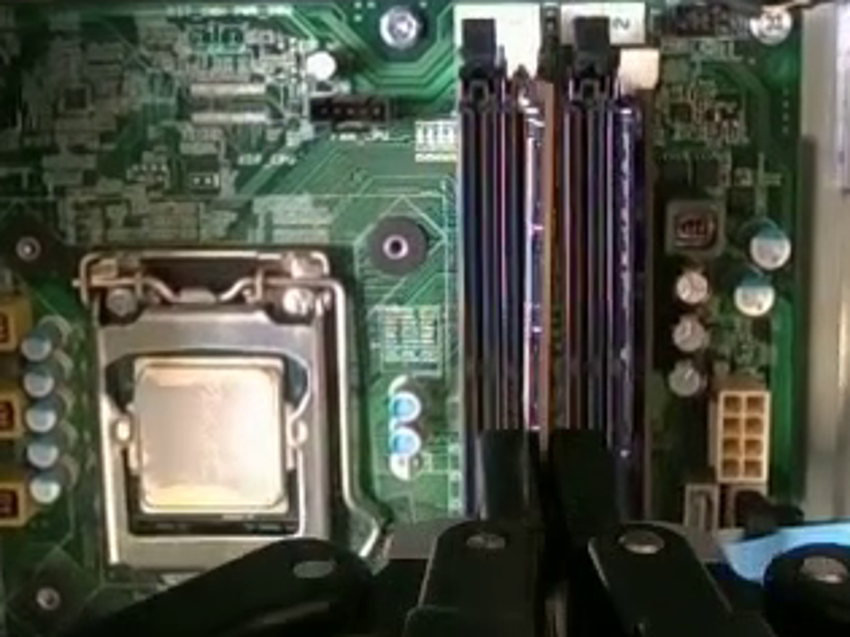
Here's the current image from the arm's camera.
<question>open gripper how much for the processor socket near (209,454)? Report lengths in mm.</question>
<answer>about 31 mm</answer>
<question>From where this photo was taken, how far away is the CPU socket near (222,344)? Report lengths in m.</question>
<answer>about 0.213 m</answer>
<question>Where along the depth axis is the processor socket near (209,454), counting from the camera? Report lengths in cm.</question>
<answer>about 21.6 cm</answer>
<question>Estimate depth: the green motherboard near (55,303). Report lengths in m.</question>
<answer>about 0.216 m</answer>
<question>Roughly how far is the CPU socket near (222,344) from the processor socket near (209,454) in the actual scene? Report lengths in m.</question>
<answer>about 0.023 m</answer>
